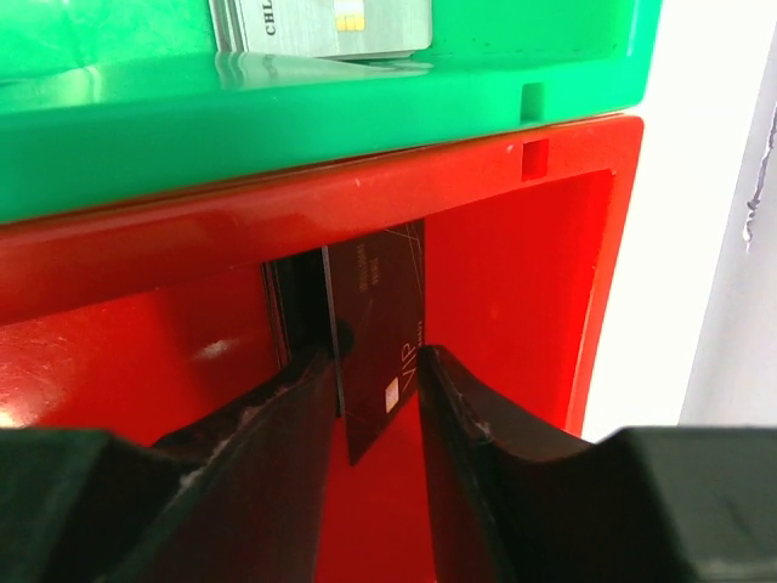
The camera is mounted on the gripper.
- Report x, y, z in meters for the thin credit card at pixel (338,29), relative to the camera, with axes x right, y down, z forward.
= [-0.012, -0.064, 0.117]
